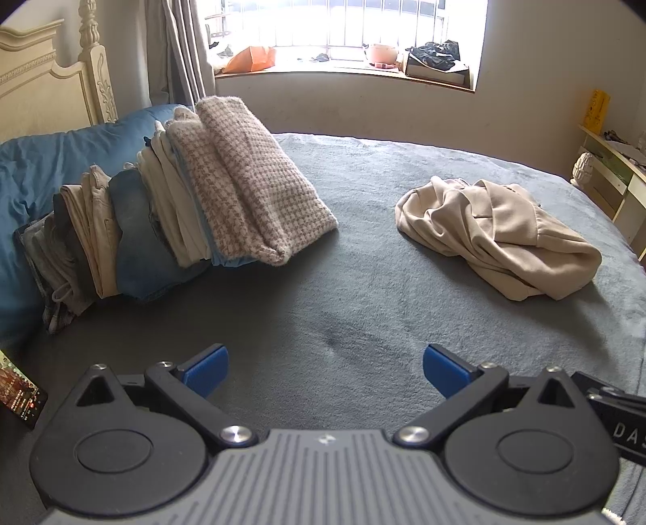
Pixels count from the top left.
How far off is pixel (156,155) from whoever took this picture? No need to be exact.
Close to 38 centimetres.
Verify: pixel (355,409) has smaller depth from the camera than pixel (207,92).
yes
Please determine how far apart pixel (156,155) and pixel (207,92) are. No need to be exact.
127 centimetres
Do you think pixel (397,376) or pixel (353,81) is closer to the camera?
Pixel (397,376) is nearer.
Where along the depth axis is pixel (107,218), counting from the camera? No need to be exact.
Depth: 35 centimetres.
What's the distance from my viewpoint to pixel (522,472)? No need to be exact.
Looks like 4 centimetres.
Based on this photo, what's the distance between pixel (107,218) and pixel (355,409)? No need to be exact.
43 centimetres or so.
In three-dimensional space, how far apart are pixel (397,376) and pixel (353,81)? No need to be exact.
About 147 centimetres.
